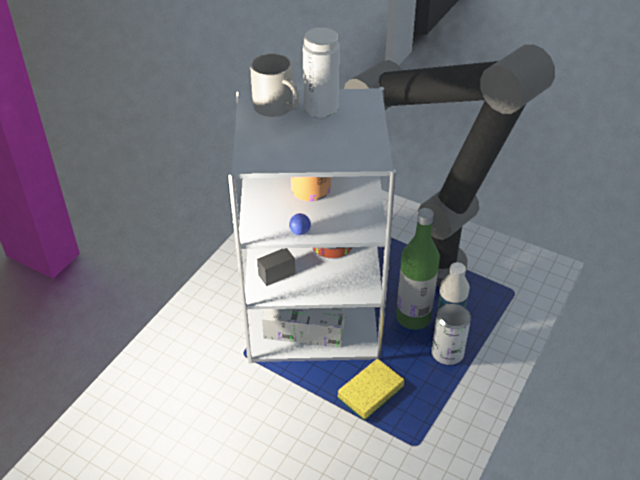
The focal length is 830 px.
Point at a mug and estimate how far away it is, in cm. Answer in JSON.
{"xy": [273, 87], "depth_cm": 142.8}
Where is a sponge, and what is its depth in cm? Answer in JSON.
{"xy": [370, 389], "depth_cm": 162.4}
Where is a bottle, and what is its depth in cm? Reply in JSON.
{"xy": [418, 275], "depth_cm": 165.1}
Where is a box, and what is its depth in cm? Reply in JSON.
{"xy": [305, 325], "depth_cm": 168.6}
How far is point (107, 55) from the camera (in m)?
4.193
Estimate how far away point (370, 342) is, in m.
1.730
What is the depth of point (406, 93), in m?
1.587
